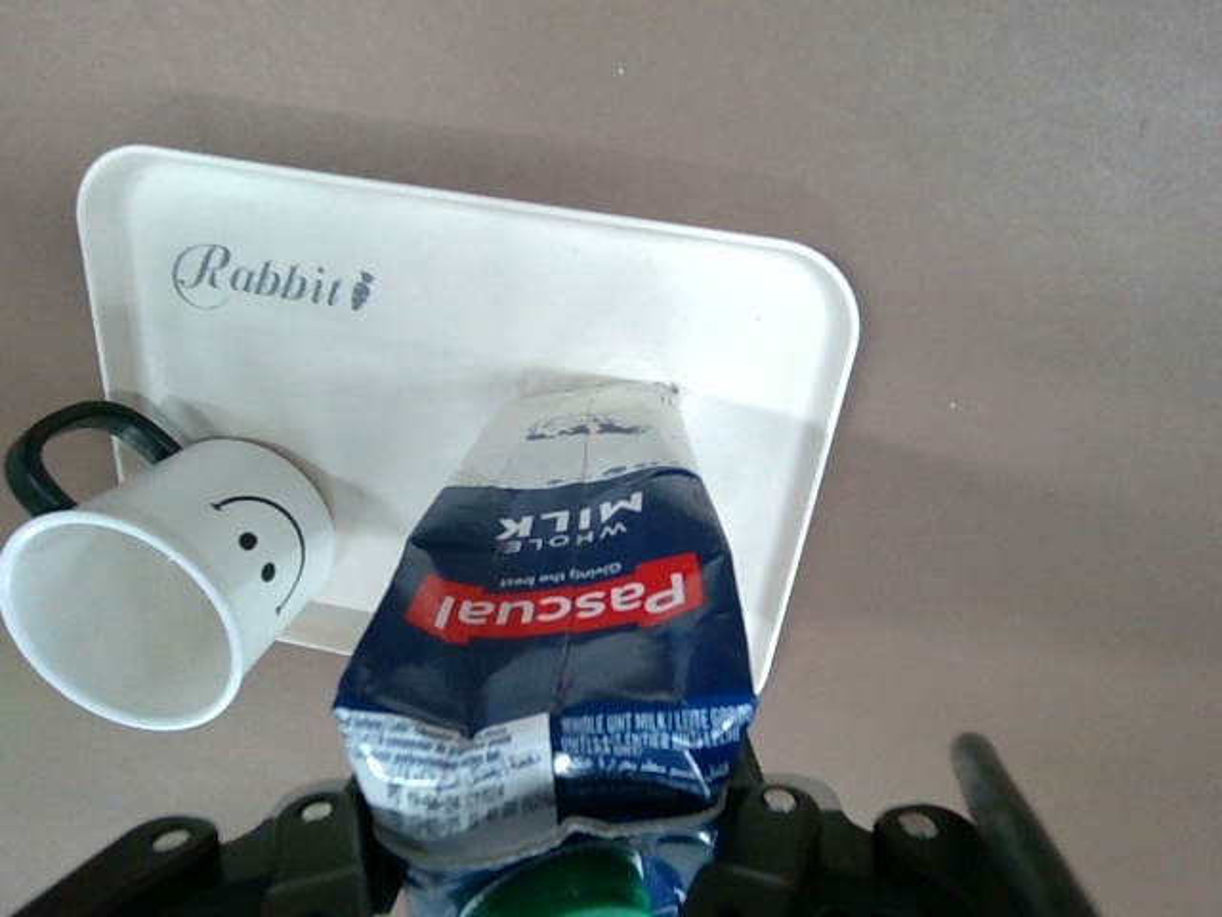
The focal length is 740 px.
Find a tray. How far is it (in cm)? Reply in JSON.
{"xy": [346, 323], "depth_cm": 29.7}
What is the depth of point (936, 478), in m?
0.298
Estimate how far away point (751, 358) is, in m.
0.283
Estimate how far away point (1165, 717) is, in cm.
32.9
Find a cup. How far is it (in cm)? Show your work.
Position in the image: (146, 593)
Opposite edges: (108, 718), (187, 446)
Size in pixels = sqrt((187 - 108)^2 + (718 - 446)^2) = 283 px
True size: about 11.0 cm
Depth = focal length * true size / size in pixels = 740 * 11.0 / 283 = 28.8 cm
